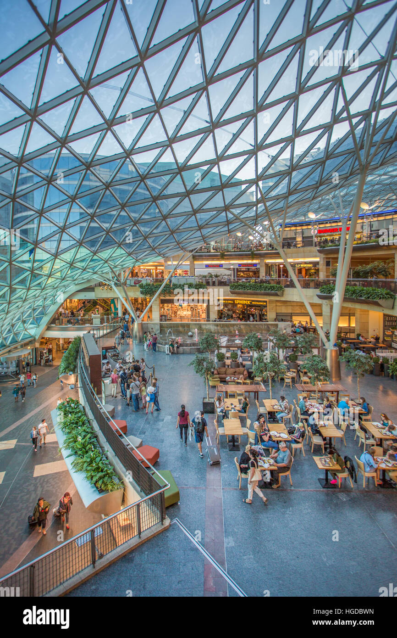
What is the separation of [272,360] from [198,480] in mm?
10315

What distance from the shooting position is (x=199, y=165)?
20.0 m

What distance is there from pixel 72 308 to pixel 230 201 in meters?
46.7

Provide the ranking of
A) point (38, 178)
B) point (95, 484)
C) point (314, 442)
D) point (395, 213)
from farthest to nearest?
point (395, 213), point (38, 178), point (314, 442), point (95, 484)

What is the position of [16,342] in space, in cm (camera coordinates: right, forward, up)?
(-2597, 4400, -336)

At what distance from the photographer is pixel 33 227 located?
19.6 metres

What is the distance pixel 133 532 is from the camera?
7.53 m

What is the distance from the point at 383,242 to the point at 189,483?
3219 cm

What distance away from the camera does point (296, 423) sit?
15344mm

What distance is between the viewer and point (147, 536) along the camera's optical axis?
296 inches

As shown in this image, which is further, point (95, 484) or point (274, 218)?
point (274, 218)

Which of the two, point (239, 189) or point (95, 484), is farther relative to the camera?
point (239, 189)

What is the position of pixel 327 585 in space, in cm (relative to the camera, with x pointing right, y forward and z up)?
(274, 655, -565)

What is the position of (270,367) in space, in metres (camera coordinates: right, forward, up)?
(4.40, 18.92, -2.99)

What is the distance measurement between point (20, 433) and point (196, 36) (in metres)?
22.8

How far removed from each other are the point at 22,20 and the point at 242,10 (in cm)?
747

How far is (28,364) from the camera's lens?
4191cm

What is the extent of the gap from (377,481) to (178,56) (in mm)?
17065

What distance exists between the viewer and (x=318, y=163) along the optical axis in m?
22.4

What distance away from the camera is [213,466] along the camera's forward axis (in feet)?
38.7

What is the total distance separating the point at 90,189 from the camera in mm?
19297

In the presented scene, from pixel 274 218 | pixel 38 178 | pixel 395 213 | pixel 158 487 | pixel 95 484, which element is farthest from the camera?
pixel 395 213

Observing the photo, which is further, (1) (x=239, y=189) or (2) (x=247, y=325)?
(2) (x=247, y=325)
